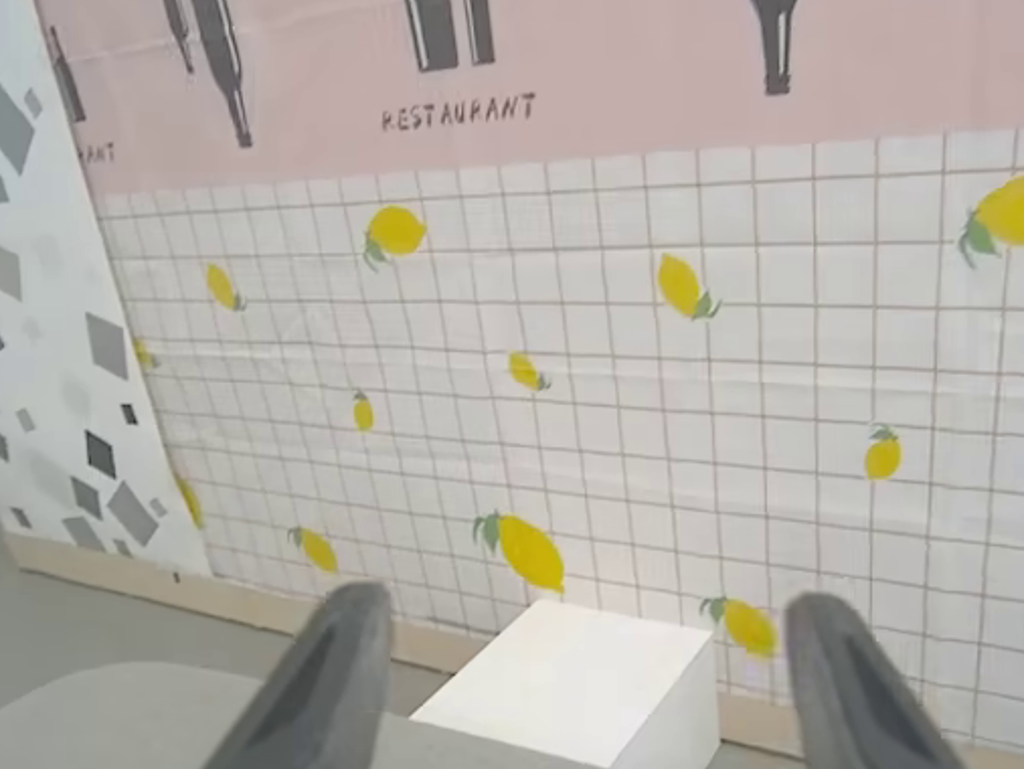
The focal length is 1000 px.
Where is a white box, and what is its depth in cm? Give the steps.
Location: (583, 687)
Edges: (474, 658), (717, 714)
Size in pixels = √((717 − 474)² + (714 − 658)²) = 249 px
Real size ≈ 25.0 cm
Depth = focal length × real size ÷ size in pixels = 1000 × 25.0 ÷ 249 = 100.4 cm
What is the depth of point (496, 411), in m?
1.043
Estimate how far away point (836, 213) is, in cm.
78.6
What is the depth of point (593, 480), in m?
1.016
